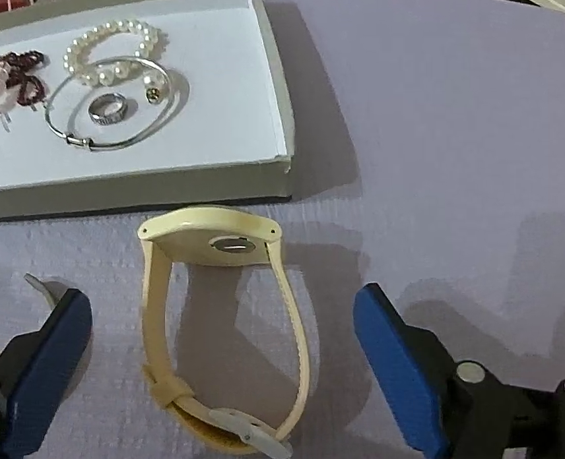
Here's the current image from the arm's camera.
**Question:** How far does the pale yellow wristwatch at (225, 330) lie from the point of view of this shot? (in m)
**Answer:** 0.143

**Question:** Where along the depth axis is the surface at (325, 386), counting from the camera? (in m)
**Answer:** 0.134

**Question:** What's the distance to the purple table at (489, 152) from the camera position? (in m)
**Answer:** 0.198

**Question:** What's the z-distance of the surface at (284, 199) from the camera? (in m)
**Answer:** 0.176

